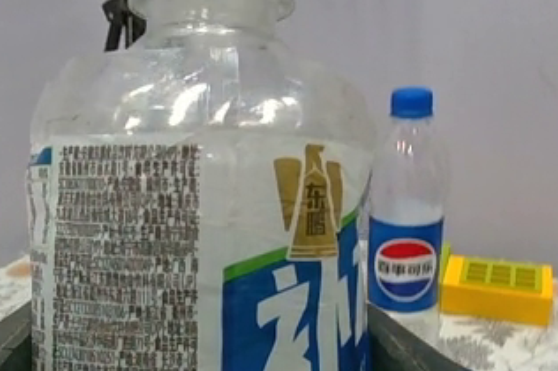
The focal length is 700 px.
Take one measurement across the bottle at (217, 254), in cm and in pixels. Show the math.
Real size ≈ 5.4 cm
Endpoints: (32, 254), (361, 254)
Size in pixels = 361 - 32 = 329 px
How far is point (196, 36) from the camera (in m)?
0.117
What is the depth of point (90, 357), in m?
0.105
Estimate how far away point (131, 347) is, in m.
0.104
